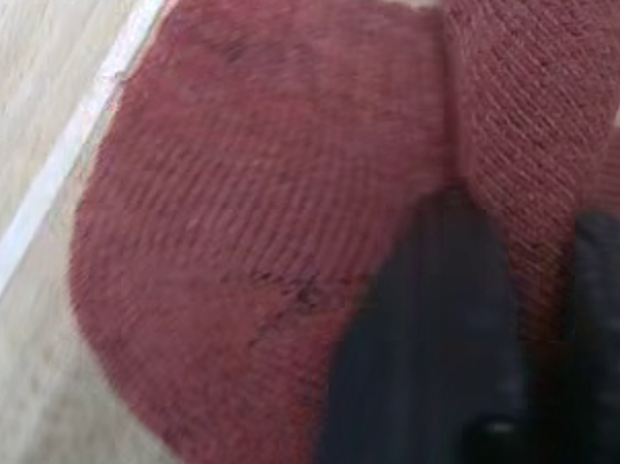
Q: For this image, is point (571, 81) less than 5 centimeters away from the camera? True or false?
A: false
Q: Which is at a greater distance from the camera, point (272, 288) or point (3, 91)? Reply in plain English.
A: Of point (272, 288) and point (3, 91), the one farther from the camera is point (3, 91).
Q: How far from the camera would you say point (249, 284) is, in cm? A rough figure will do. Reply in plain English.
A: Looking through the camera, point (249, 284) is about 10 centimeters away.
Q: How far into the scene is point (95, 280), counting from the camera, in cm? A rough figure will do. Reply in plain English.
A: The estimated depth of point (95, 280) from the camera is 10 centimeters.
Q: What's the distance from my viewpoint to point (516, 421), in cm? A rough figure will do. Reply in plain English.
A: Point (516, 421) sits 6 centimeters from the camera.
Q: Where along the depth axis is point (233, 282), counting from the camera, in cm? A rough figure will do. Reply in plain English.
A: The image puts point (233, 282) at a depth of 10 centimeters.
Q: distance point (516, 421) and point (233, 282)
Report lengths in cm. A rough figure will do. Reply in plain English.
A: The direct distance between point (516, 421) and point (233, 282) works out to 4 centimeters.
